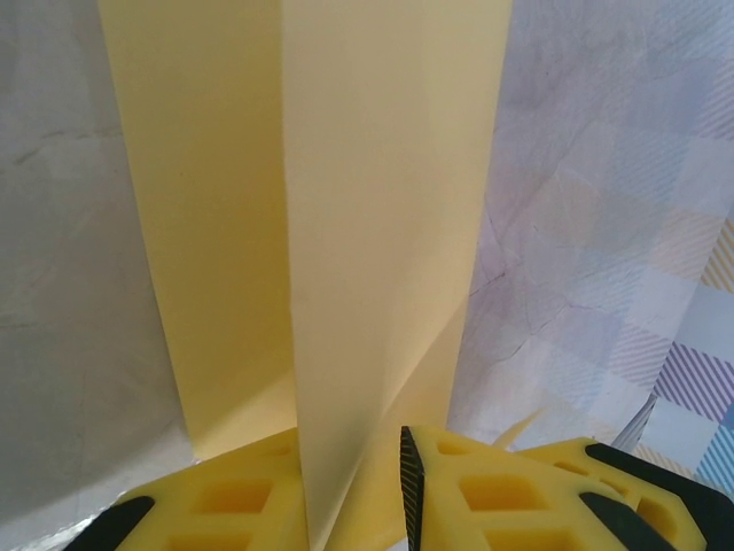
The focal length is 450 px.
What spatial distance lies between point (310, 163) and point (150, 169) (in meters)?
0.030

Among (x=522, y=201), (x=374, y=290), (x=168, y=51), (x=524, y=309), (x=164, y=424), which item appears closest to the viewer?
(x=168, y=51)

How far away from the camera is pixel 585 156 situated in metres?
0.182

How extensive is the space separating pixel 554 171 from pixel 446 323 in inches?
2.82

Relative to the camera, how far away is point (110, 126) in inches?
2.57

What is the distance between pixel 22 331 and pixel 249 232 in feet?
0.129

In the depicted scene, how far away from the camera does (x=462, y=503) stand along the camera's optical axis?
2.38 inches

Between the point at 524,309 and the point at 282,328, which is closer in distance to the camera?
the point at 282,328

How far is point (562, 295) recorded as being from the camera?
0.726ft

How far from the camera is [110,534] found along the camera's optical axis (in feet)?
0.177

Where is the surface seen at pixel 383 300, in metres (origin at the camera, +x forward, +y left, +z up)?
(0.123, -0.006, -0.006)

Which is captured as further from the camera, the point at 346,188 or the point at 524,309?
the point at 524,309

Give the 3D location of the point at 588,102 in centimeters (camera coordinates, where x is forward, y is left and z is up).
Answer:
(16.7, -8.6, 6.5)

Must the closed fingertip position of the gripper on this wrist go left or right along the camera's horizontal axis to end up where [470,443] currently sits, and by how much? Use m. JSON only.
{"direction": "right", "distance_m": 0.018}

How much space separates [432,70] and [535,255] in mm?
103

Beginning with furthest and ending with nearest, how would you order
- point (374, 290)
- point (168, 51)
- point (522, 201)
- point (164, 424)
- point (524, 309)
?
point (524, 309) > point (522, 201) > point (374, 290) > point (164, 424) > point (168, 51)

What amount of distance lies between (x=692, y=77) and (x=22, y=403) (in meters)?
0.312

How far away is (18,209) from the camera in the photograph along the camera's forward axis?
0.201 feet

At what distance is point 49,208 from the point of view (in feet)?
0.209

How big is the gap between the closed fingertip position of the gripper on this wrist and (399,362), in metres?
0.051

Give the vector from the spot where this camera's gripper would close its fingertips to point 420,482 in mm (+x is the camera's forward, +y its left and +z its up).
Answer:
(-22, -9, 3)

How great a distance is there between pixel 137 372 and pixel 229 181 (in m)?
0.039

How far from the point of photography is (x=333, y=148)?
91 millimetres

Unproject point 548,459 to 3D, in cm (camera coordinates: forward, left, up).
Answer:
(13.8, -5.8, -5.6)

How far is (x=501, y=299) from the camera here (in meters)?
0.175

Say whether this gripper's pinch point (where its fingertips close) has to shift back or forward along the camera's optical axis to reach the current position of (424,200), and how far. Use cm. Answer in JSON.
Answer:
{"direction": "forward", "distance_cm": 2.6}
